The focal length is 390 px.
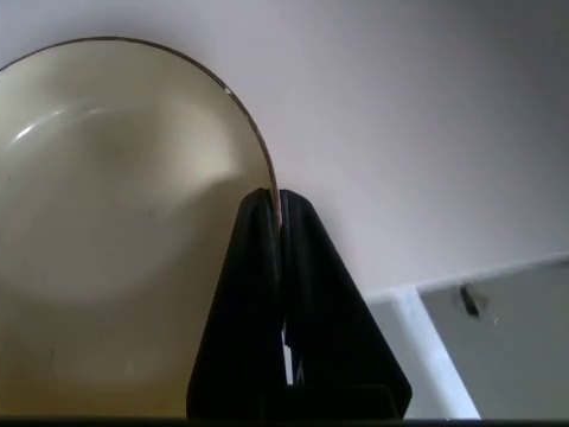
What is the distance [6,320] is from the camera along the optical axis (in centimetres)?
15.6

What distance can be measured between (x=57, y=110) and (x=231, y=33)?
0.087 metres

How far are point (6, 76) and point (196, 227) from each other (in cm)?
10.4

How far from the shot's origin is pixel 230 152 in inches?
6.27

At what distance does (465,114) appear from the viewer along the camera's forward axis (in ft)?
0.533

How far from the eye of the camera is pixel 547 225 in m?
0.154

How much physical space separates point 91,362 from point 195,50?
0.144 m

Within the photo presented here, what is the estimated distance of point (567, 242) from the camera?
0.152 metres

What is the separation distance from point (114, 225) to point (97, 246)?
0.012 metres

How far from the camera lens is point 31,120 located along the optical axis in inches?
6.58

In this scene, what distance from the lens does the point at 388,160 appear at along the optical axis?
6.30 inches

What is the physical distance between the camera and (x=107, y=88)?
16.4cm

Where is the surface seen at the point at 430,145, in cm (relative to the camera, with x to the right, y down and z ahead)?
(5.8, -2.7, 16.1)

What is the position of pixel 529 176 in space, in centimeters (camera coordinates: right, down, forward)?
(9.3, -1.4, 15.7)

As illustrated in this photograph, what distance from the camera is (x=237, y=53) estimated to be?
0.172 meters

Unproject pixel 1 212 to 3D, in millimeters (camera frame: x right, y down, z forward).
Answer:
(-129, 0, 165)

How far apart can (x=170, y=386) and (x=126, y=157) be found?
9.9cm

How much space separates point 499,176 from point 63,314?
18.8 cm
